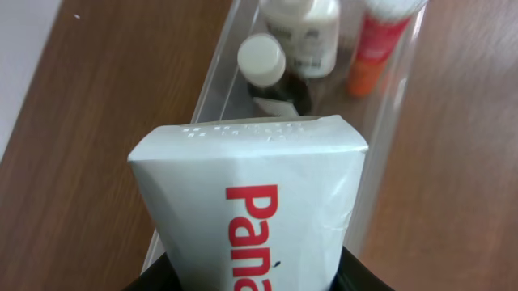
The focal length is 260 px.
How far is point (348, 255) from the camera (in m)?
0.069
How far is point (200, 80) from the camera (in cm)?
31.3
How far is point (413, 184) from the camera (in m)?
0.239
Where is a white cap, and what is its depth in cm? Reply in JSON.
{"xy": [261, 57], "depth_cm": 16.9}
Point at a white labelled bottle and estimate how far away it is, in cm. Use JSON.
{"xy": [303, 20], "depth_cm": 19.0}
